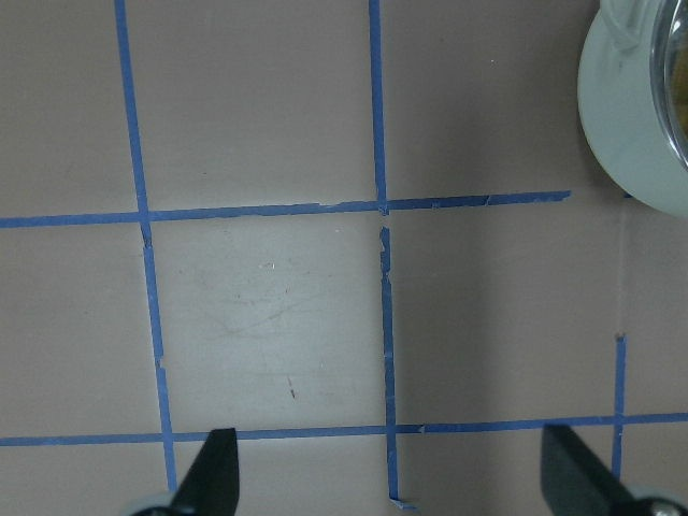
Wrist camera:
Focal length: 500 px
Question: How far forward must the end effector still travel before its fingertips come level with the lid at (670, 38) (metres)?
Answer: 0.204 metres

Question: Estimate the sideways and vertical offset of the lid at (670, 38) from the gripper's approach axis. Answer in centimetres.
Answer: 21.3 centimetres to the right and 19.2 centimetres up

